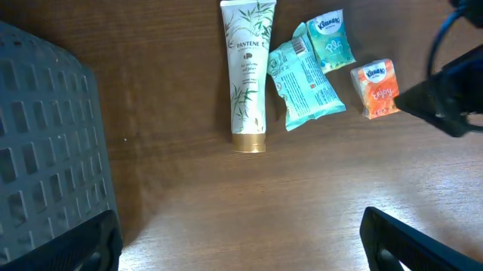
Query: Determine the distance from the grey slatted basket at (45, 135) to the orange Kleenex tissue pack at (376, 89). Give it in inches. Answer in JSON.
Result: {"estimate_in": 15.6}
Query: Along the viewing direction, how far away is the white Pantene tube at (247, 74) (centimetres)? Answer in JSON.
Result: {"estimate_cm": 32.1}
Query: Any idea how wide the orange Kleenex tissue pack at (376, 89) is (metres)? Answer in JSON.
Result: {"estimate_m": 0.055}
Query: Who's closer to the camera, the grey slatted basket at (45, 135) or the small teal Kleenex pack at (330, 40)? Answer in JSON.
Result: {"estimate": "grey slatted basket"}
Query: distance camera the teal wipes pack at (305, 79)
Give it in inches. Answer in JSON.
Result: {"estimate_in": 12.8}
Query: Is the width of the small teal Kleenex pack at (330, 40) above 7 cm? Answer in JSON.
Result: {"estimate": false}
